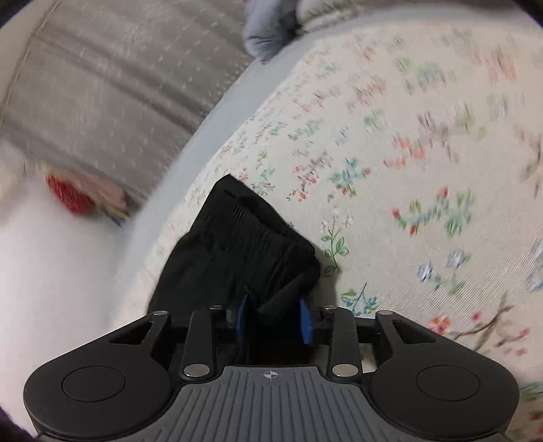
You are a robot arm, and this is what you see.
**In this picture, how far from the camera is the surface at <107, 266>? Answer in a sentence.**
It's 1.786m away.

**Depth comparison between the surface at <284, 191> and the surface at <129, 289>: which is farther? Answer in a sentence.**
The surface at <129, 289> is farther.

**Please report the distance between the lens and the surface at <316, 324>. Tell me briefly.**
About 0.091m from the camera.

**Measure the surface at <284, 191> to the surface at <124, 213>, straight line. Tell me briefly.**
Just about 2.417m.

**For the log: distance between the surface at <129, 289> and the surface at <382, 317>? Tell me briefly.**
Around 0.714m.

